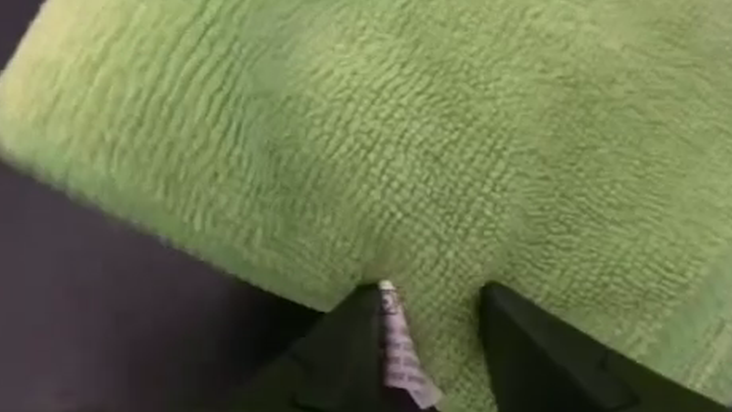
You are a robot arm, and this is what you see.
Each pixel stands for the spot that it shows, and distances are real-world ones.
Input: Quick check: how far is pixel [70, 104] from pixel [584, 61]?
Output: Approximately 4 inches.
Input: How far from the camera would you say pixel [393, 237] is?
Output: Approximately 4 inches.
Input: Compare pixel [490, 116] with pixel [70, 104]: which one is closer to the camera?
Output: Pixel [70, 104].
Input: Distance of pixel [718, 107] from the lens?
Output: Approximately 5 inches.
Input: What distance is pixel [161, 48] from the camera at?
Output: Approximately 4 inches.
